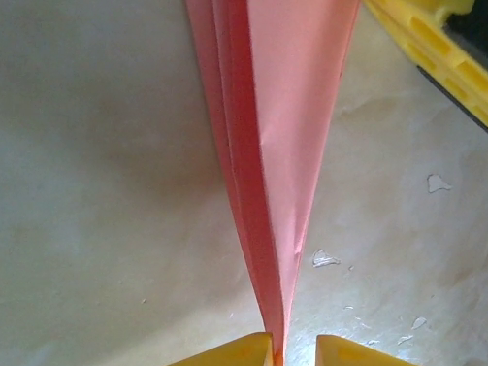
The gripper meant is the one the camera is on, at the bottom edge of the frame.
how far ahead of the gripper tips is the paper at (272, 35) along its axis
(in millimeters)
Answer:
Roughly 17 mm
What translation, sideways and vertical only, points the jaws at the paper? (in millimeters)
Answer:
5 mm left; 70 mm up
